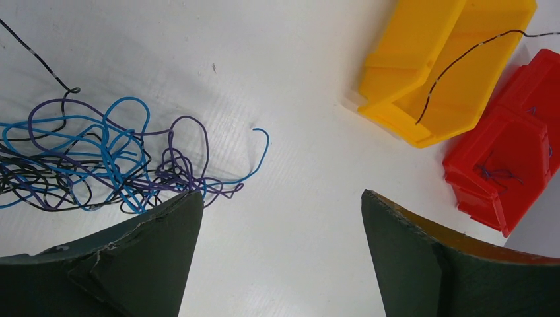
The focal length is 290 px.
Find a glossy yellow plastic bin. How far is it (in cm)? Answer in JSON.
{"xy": [436, 28], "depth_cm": 24.5}
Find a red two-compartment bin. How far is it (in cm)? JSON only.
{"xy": [500, 162], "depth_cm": 49.4}
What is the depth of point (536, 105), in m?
0.488
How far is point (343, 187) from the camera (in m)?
0.346
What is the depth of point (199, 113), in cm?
23.7
